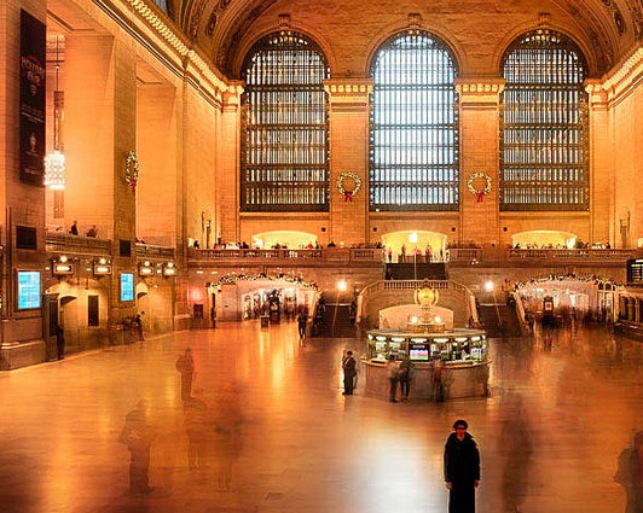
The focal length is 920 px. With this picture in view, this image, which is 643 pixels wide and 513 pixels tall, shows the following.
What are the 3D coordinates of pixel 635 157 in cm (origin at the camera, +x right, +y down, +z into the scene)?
(1445, -455, 4131)

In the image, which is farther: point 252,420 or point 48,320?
point 48,320

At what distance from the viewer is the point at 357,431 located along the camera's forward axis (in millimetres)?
13184

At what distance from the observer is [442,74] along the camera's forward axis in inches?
1938

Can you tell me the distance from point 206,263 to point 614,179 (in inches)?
825

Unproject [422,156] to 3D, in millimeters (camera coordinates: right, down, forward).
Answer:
(5486, -5450, 49561)

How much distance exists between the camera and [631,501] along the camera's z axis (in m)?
8.98

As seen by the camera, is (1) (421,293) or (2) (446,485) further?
(1) (421,293)

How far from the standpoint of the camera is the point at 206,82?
147ft

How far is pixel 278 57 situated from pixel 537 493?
4287 cm

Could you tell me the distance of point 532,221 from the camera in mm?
48414

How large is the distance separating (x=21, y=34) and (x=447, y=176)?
2946 cm

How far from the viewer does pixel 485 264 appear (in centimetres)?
3997

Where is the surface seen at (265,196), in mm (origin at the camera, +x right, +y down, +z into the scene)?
(-3001, -3296, 50179)

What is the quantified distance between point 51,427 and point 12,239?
10187mm

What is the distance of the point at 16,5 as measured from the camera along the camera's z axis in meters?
23.5

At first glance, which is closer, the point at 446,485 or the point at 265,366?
the point at 446,485

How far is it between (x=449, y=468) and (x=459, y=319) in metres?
26.2

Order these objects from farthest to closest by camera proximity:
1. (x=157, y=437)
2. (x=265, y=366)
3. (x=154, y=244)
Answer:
(x=154, y=244), (x=265, y=366), (x=157, y=437)

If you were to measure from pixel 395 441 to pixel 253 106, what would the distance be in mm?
39522

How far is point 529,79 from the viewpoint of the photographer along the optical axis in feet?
160

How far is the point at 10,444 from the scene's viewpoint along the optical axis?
12.6 m

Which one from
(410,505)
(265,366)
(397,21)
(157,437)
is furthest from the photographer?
(397,21)
